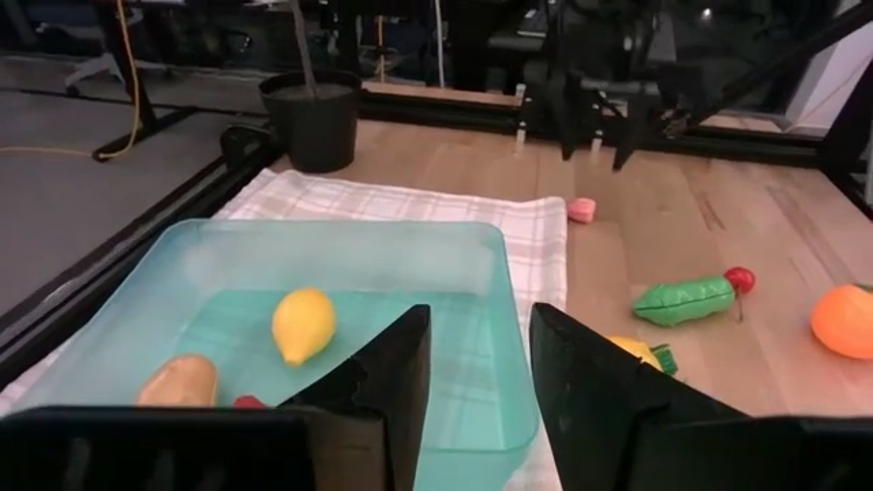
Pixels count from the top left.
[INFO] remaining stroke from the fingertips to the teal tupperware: 22.9 cm
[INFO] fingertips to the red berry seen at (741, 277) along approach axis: 24.8 cm
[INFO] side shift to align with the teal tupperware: left by 20.7 cm
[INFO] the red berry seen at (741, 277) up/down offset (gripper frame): down by 9.5 cm
